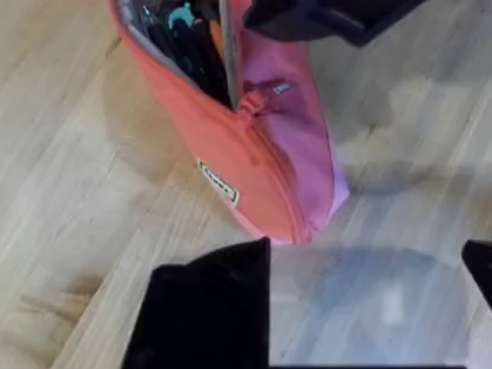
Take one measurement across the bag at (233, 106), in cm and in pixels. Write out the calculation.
Physical span: about 10.1 cm
Opposite edges: (182, 137), (307, 63)
Span in pixels = sqrt((307 - 182)^2 + (137 - 63)^2) = 145 px
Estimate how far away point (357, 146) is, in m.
0.330
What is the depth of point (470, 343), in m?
0.305
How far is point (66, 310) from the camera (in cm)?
30.4
